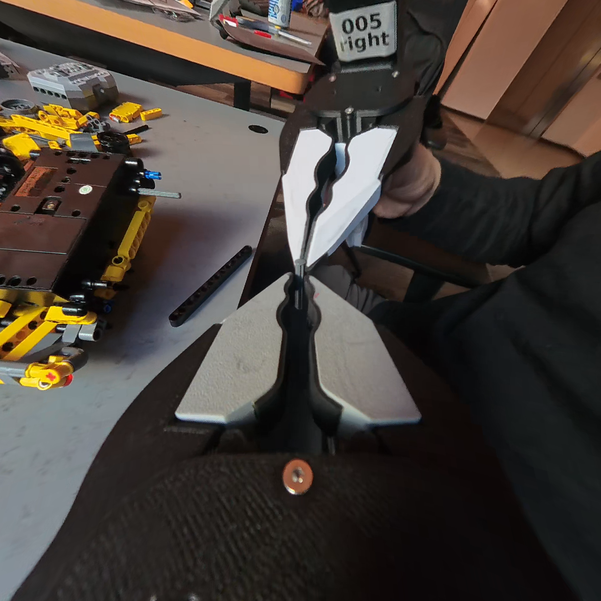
[request] Report the depth value at the grey table seen at (211,182). I need it in m.
[reply] 0.313 m
[request] the depth at the long black holed beam seen at (211,286)? I need it in m.
[reply] 0.205 m
[request] Is it pixel (19,108) or the thin grey axle seen at (299,292) that's closer to the camera?
[reply] The thin grey axle seen at (299,292)
[request] Is the camera closer to pixel (410,88) than to pixel (433,335)?
[reply] Yes
[request] Which is farther from the spot the photo was taken from, pixel (47,236) or pixel (25,70)?
[reply] Pixel (25,70)
[request] What's the camera depth reading for pixel (313,149)? I need it in m.
[reply] 0.163 m
[request] distance camera pixel (556,71)
I need it in m.
[reply] 3.702 m
